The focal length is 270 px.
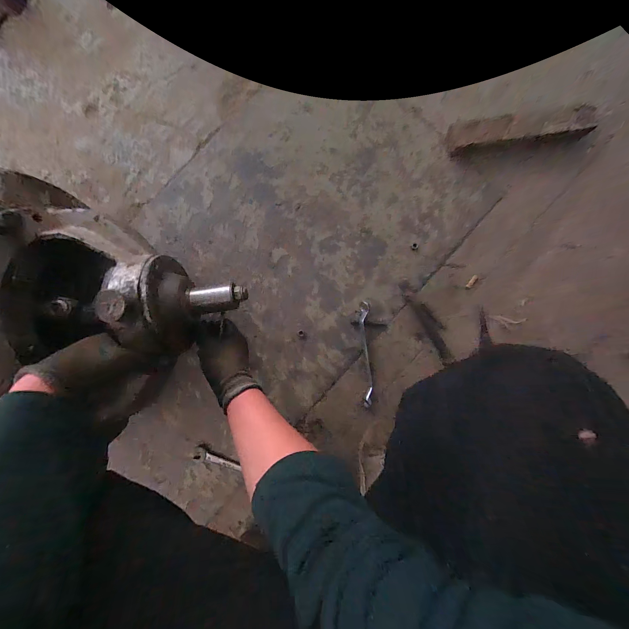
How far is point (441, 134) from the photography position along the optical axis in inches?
27.11

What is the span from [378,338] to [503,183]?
50.8 cm

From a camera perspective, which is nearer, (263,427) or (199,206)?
(263,427)

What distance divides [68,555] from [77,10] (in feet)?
4.039

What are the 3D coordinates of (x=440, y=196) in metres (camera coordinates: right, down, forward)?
(0.321, -0.301, 0.697)

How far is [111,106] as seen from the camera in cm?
71.5

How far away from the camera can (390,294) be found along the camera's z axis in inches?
26.67

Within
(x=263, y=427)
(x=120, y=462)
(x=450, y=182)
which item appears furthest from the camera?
(x=450, y=182)

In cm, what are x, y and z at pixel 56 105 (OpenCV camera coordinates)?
(-67.5, -54.8, 71.6)

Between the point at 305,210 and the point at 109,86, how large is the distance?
2.019 feet

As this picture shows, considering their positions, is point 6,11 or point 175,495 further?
point 6,11

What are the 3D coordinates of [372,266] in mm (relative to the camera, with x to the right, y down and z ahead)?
(147, -122, 688)

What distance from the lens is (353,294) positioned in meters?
0.688

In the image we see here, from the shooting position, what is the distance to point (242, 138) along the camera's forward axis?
2.298 ft

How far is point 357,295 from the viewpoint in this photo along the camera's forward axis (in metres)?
0.688

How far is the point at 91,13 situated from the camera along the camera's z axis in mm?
744

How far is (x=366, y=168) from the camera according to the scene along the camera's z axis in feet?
2.318

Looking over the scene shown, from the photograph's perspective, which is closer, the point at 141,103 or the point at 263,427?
the point at 263,427

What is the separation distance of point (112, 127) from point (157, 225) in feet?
0.968

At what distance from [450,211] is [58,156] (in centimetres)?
100.8

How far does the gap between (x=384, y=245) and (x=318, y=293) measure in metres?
0.203

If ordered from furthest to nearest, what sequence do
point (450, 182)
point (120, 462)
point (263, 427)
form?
1. point (450, 182)
2. point (120, 462)
3. point (263, 427)

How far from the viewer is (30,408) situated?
0.915 ft
